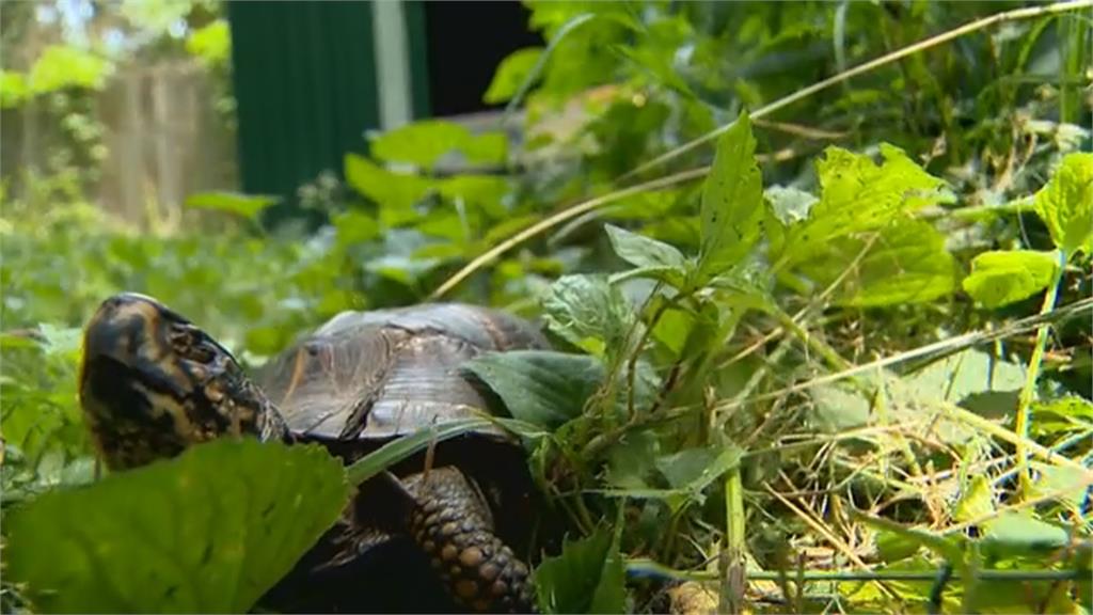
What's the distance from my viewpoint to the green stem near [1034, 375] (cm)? The green stem near [1034, 375] sits about 47.8 cm away.
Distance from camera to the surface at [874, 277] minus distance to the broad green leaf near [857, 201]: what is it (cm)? The surface at [874, 277] is 7.6 cm farther back.
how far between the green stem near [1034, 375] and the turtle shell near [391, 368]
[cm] The distance is about 18.9 cm.
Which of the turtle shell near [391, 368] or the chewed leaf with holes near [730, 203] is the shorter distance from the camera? The nearer one is the chewed leaf with holes.
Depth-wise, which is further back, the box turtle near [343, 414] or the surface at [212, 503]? the box turtle near [343, 414]
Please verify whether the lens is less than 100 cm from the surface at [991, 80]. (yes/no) Yes.
